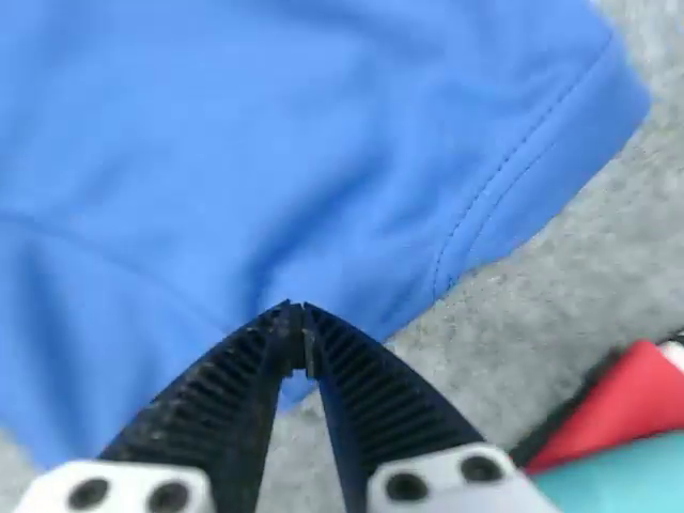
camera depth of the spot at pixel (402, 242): 0.144m
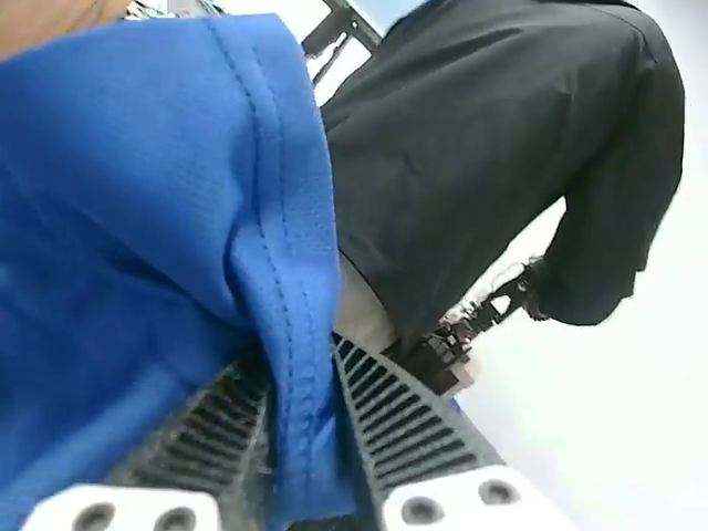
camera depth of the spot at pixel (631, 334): 1.330m
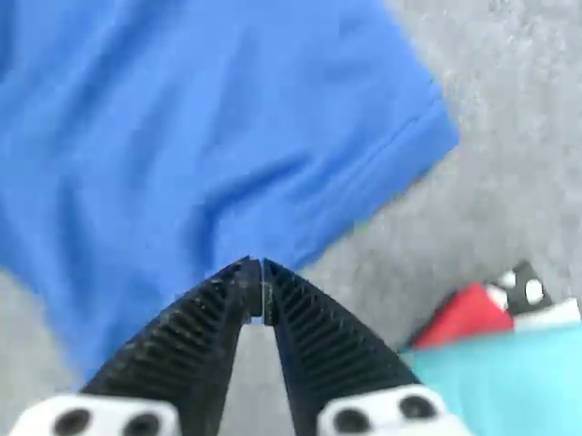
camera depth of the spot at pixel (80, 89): 0.186m
